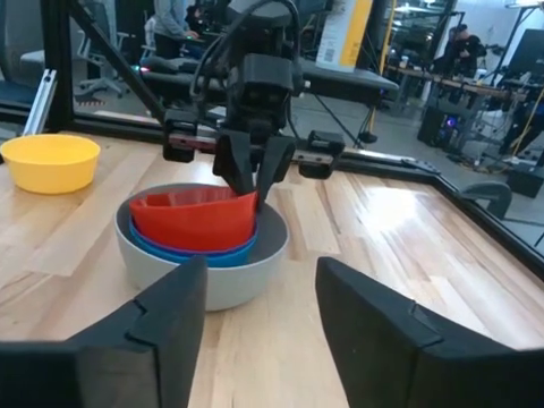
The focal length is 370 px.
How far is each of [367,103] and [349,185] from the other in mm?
499

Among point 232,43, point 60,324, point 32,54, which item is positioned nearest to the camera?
point 60,324

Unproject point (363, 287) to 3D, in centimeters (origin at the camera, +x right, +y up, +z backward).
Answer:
(2.0, -1.9, -8.5)

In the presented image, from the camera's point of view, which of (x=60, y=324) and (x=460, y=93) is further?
(x=460, y=93)

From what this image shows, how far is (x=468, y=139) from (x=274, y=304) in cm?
450.1

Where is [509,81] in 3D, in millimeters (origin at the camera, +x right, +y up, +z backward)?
(2368, 1234, -3928)

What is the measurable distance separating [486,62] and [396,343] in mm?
5000

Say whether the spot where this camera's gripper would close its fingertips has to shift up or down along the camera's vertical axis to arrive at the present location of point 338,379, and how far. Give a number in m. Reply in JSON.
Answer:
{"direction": "down", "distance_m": 0.112}

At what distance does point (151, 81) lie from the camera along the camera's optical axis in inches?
41.05

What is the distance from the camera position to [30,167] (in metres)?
0.404

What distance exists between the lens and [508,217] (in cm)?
315.6

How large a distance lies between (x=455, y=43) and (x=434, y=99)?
1.961ft

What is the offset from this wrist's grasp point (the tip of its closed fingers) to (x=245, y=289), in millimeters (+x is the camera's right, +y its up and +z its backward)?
(-21, -50, -186)

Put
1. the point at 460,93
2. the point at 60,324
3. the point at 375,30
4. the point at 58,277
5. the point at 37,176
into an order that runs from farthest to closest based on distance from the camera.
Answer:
the point at 460,93 > the point at 375,30 > the point at 37,176 > the point at 58,277 > the point at 60,324

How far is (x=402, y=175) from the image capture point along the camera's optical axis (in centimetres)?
74.5

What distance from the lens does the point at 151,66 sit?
3.477 ft

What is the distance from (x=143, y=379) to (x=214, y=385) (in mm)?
224

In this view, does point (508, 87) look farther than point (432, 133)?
No

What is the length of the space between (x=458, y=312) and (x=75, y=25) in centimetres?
70.9

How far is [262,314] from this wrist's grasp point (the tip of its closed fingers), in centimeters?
22.8

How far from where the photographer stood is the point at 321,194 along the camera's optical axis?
1.979 ft

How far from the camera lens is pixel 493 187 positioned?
2.176ft

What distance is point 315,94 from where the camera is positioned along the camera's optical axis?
1035 mm

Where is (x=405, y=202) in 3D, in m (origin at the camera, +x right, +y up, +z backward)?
(0.220, 0.003, -0.639)

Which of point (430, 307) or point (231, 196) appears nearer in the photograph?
point (231, 196)

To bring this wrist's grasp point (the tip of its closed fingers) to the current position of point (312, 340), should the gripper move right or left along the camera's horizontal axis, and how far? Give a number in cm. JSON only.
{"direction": "right", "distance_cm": 3.3}

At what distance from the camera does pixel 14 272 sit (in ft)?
0.994
